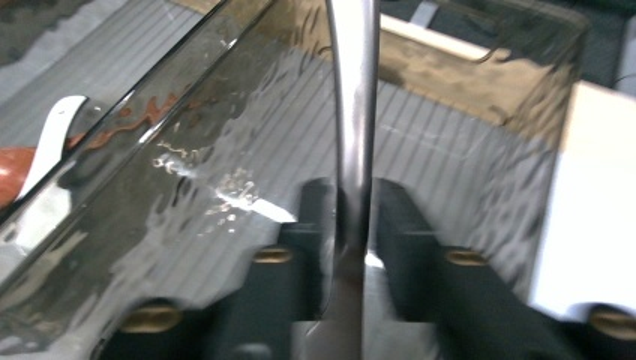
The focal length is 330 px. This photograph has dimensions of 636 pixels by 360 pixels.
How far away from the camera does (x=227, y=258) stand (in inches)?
7.22

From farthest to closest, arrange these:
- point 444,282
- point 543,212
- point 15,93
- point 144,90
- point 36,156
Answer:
point 15,93 → point 36,156 → point 144,90 → point 543,212 → point 444,282

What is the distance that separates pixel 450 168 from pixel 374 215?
0.466 feet

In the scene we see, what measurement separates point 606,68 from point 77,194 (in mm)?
1632

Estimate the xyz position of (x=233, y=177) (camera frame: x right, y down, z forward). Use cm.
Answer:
(-5.2, -0.2, 20.4)

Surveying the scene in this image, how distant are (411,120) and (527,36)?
7.9 cm

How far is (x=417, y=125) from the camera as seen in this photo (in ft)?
0.739

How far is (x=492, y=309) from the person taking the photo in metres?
0.053

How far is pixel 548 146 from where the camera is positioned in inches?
5.55

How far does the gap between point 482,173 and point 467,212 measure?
31 mm

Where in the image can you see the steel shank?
(353, 113)

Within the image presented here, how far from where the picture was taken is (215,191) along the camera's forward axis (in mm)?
199

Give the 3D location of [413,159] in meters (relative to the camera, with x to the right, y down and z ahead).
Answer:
(0.063, -0.014, 0.213)

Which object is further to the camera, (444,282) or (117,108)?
(117,108)

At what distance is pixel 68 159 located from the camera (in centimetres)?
12.6

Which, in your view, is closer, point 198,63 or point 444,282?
point 444,282

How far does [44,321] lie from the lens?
14.9 centimetres

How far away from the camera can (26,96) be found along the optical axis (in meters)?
0.233
